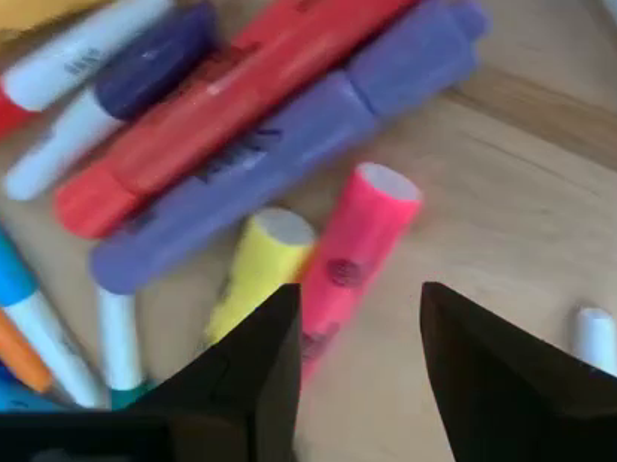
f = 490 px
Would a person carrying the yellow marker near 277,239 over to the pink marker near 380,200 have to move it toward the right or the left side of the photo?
right
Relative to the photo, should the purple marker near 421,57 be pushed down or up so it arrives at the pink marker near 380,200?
down
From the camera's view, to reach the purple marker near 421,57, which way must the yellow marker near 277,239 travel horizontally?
right
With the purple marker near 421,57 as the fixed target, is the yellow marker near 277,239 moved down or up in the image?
up
